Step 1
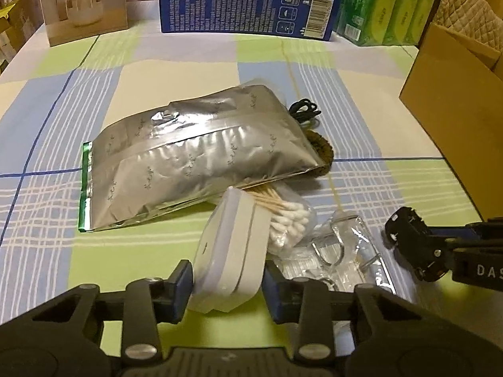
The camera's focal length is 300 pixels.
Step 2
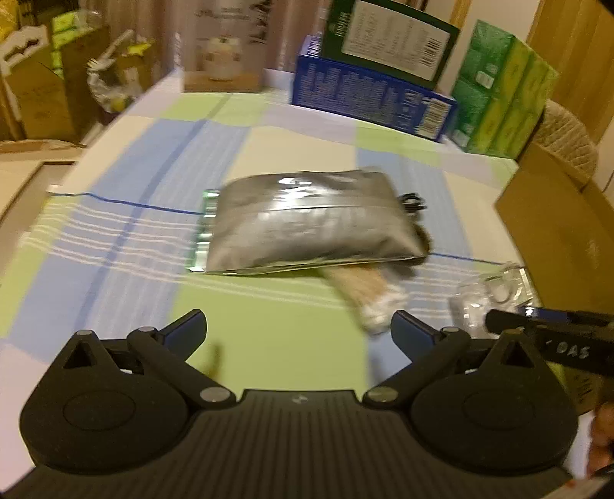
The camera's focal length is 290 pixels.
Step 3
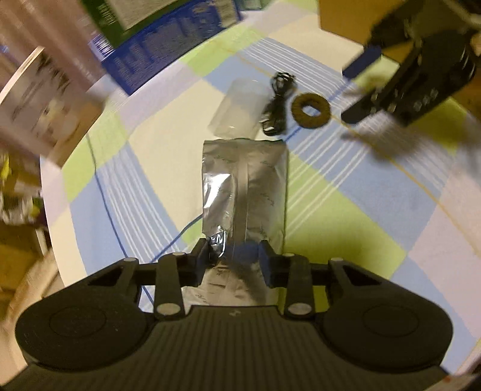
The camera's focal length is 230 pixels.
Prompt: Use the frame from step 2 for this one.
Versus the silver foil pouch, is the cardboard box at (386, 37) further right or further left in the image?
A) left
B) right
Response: B

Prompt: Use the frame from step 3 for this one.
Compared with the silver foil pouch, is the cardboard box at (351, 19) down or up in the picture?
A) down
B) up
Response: B

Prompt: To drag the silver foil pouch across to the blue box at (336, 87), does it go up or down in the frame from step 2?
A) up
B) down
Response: A

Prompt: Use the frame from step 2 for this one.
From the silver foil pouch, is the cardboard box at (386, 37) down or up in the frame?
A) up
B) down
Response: A

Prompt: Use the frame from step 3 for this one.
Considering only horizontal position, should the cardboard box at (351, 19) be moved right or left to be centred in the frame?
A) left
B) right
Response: A

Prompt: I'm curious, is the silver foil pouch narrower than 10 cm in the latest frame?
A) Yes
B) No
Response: A

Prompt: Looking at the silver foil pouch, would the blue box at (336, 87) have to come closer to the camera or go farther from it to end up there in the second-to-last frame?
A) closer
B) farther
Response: A

